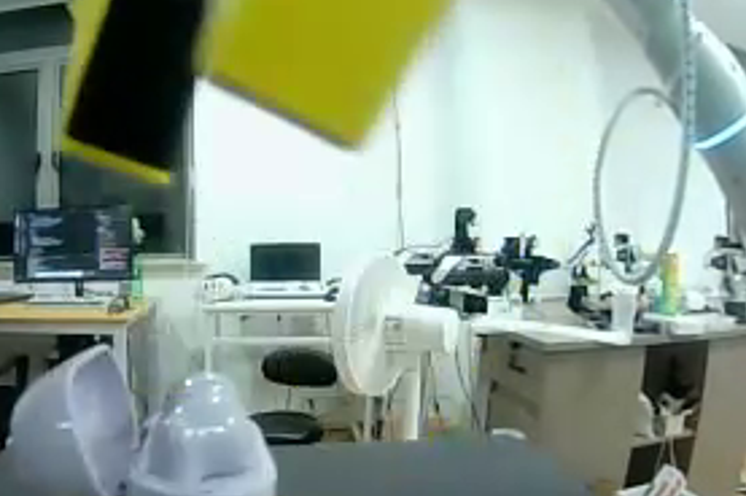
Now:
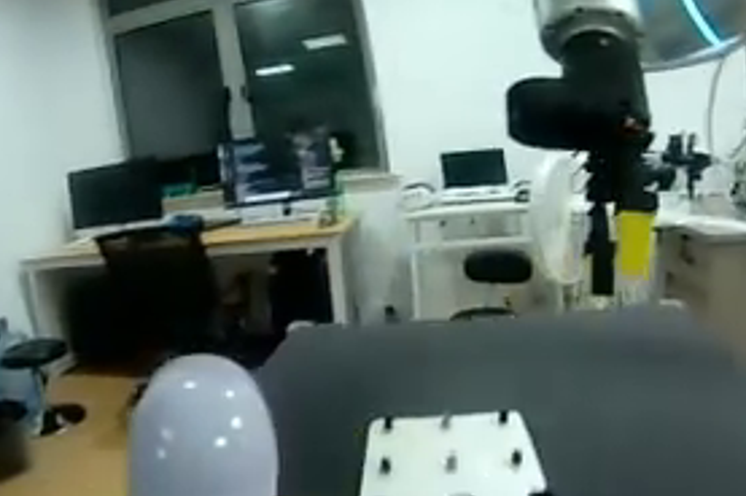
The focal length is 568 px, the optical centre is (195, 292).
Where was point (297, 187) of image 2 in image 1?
[92, 267]
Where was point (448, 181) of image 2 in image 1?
[255, 274]
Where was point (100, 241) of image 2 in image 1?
out of view
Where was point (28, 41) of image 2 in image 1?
out of view
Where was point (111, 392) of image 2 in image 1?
out of view
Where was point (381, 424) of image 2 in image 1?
out of view
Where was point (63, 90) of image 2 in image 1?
out of view
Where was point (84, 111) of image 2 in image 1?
out of view
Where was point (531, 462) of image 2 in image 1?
out of view
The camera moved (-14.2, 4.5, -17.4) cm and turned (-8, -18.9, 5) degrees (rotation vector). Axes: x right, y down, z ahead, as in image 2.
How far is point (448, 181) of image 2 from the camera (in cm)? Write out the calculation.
Same point in image 1: (255, 274)
Lens distortion: too large to triangulate
Estimated depth ≈ 253.9 cm
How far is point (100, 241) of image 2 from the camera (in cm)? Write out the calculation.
Same point in image 1: out of view, so can't triangulate
Estimated depth ≈ 219.9 cm
